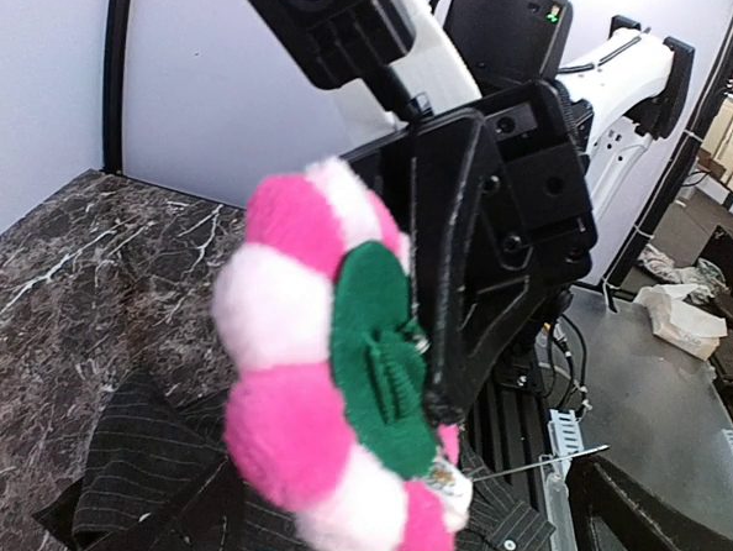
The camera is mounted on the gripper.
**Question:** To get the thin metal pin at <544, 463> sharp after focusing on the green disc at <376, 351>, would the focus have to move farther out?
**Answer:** yes

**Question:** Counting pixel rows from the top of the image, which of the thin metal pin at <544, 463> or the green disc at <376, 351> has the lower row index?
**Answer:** the green disc

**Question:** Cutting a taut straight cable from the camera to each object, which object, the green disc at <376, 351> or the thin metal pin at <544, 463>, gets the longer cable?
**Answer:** the thin metal pin

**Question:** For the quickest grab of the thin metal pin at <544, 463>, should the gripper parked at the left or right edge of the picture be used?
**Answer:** right

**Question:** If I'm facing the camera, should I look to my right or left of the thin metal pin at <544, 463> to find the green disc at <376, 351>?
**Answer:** right

